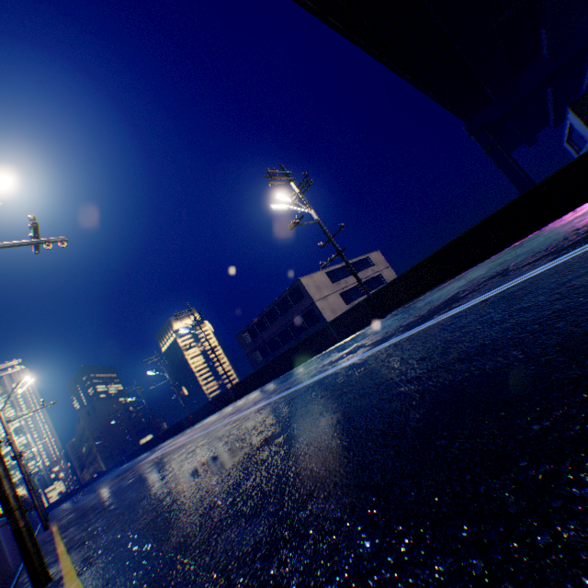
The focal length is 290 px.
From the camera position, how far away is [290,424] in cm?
462

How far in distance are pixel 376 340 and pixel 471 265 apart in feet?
21.3

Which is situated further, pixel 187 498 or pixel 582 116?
pixel 582 116

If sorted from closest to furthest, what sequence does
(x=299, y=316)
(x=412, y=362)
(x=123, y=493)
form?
1. (x=412, y=362)
2. (x=123, y=493)
3. (x=299, y=316)

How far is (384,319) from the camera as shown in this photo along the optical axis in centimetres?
1359

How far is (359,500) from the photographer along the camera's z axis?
67.7 inches

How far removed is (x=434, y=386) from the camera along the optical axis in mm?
2658

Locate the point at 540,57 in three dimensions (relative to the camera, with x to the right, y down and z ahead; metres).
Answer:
(27.58, -26.45, 32.88)

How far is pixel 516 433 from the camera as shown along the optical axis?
1.47 metres

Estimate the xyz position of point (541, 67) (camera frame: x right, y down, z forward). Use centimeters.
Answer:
(2782, -2544, 3303)

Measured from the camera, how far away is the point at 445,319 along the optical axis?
5227 millimetres

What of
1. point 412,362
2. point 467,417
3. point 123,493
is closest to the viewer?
point 467,417

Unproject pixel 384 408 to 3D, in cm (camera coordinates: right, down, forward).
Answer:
(89, 112, 288)

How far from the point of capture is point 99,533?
18.3 feet

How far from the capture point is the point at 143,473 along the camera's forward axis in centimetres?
1235

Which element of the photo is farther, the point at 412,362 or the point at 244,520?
the point at 412,362

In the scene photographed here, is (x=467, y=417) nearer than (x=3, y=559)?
Yes

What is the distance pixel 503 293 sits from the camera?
442cm

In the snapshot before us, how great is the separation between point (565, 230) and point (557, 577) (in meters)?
8.22

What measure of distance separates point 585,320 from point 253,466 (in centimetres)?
364

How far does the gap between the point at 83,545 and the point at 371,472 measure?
6.64 metres

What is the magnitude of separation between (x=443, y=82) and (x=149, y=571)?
118 ft

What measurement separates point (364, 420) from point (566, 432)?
1800 millimetres
